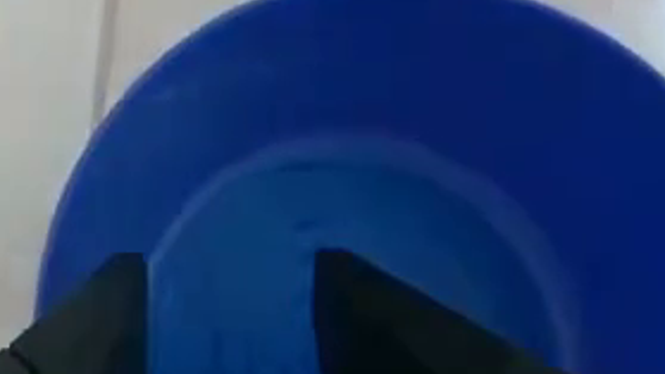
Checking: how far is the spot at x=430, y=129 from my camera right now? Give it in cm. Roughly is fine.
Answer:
16cm
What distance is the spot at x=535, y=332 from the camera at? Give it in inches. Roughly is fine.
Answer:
7in
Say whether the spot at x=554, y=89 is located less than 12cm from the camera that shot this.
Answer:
no
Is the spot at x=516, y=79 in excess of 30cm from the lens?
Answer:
no
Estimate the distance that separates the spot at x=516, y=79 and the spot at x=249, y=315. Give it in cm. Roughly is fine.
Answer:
7cm
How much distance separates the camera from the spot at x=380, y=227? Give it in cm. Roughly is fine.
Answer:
17cm
